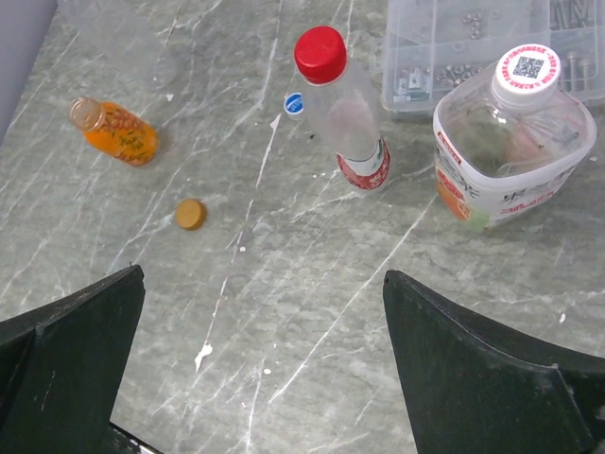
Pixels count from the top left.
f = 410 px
If a person has spotted the red-capped bottle at pixel (346, 113), is looking rightward in the picture the right advice for finding the white-labelled bottle at pixel (511, 142)?
yes
Suppose a check flags an error unless the white-labelled bottle at pixel (511, 142) sits left of the gripper from the camera's view. Would the check pass?
no
